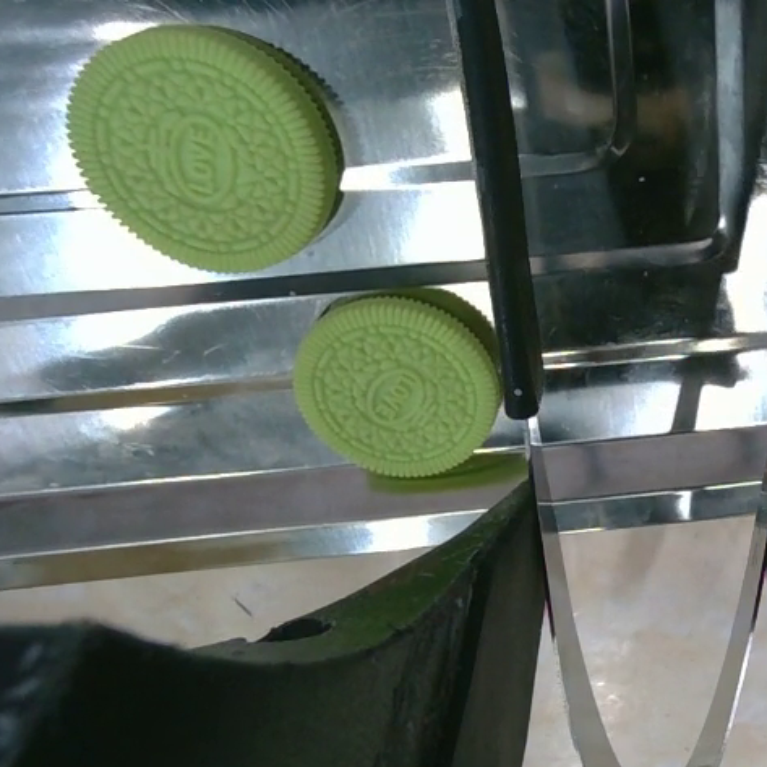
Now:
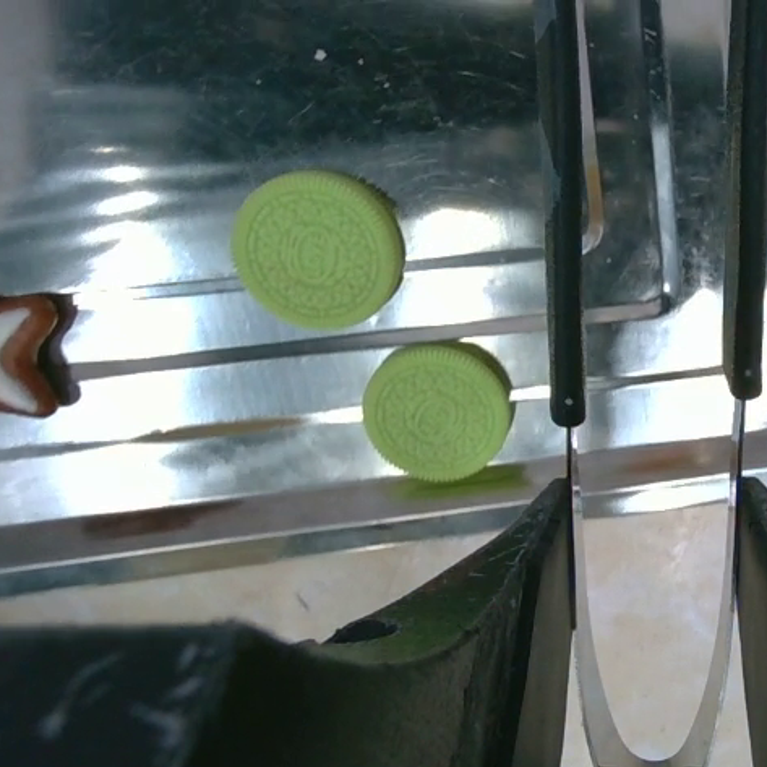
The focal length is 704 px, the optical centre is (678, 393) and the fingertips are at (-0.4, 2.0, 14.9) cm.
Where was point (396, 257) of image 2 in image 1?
[326, 166]
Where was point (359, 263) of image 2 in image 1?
[269, 175]
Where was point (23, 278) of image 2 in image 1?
out of view
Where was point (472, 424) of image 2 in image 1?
[446, 405]
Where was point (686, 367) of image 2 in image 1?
[745, 332]
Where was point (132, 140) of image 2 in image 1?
out of view
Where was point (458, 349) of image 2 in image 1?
[426, 304]
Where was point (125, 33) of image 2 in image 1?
out of view
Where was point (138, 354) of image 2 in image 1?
out of view
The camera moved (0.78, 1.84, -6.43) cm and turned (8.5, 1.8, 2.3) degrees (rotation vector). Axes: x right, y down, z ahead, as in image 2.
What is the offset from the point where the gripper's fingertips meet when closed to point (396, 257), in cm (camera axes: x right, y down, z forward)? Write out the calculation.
Same point in image 1: (326, 166)
Lens distortion: small
With the camera's turn undone = (326, 166) rotated by (-8.5, -1.8, -2.3) degrees = (304, 288)
Shift in x = 304 - 396 = -92 px
Pixels from centre = 304 - 678 = -374 px
Depth = (focal length * move right - pixels from centre * move ahead) / shift = (704 * 0.78 - (-374) * (-6.43)) / (-92) = (549.12 - 2404.82) / (-92) = -1855.7 / (-92) = 20.2 cm
Right of the camera = (x - centre x) * depth / focal length = (396 - 678) * 20.2 / 704 = -8.1 cm
Down from the camera = (y - centre y) * depth / focal length = (257 - 393) * 20.2 / 704 = -3.9 cm
Offset = (right, down, depth) - fingertips = (-8.1, -3.9, 20.2) - (-0.4, 2.0, 14.9) = (-7.7, -5.9, 5.3) cm
Between the fingers? no
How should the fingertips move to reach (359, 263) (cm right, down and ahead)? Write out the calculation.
Same point in image 1: (269, 175)
Lens distortion: small
With the camera's turn undone = (269, 175) rotated by (-8.5, -1.8, -2.3) degrees = (246, 299)
Shift in x = 246 - 359 = -113 px
Pixels from centre = 246 - 678 = -432 px
Depth = (focal length * move right - pixels from centre * move ahead) / shift = (704 * 0.78 - (-432) * (-6.43)) / (-113) = (549.12 - 2777.76) / (-113) = -2228.64 / (-113) = 19.7 cm
Right of the camera = (x - centre x) * depth / focal length = (359 - 678) * 19.7 / 704 = -8.9 cm
Down from the camera = (y - centre y) * depth / focal length = (263 - 393) * 19.7 / 704 = -3.6 cm
Offset = (right, down, depth) - fingertips = (-8.9, -3.6, 19.7) - (-0.4, 2.0, 14.9) = (-8.5, -5.6, 4.8) cm
Between the fingers? no
